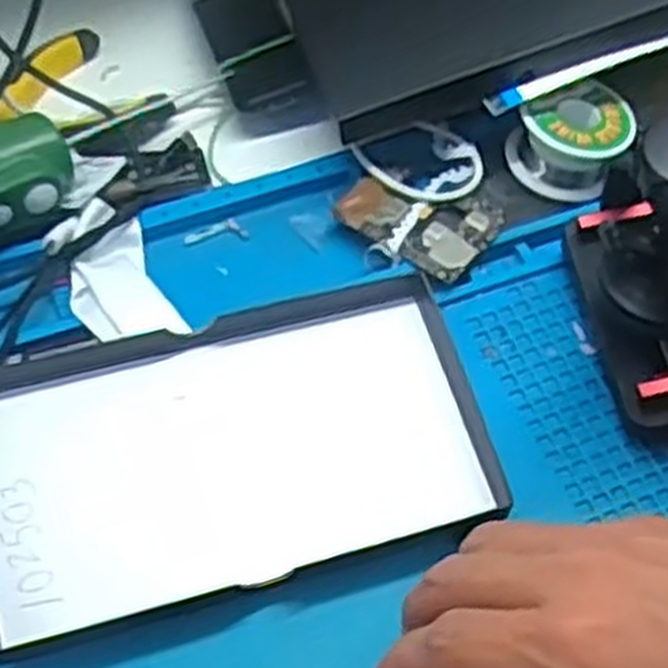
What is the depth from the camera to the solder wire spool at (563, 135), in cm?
48.2
